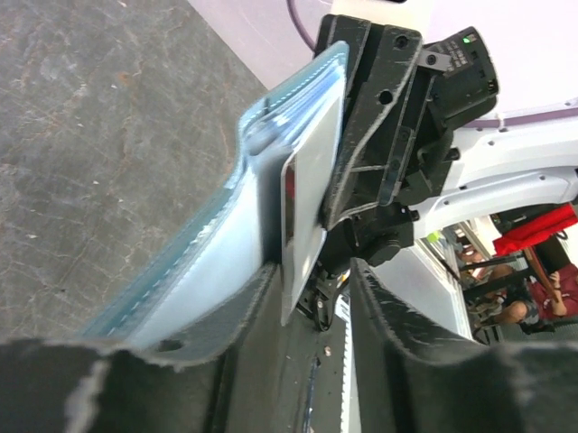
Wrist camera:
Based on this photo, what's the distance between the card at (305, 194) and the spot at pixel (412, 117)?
I'd say 12.0 centimeters.
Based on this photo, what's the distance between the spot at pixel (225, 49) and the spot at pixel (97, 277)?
44.9 centimeters or so.
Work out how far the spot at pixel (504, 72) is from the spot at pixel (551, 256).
Approximately 318.3 centimeters.
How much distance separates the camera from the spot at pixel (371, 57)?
I'd say 20.9 centimeters.
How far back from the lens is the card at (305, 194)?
Estimated at 15.4 centimeters.
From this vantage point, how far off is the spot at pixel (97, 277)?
Around 30.3 centimeters.
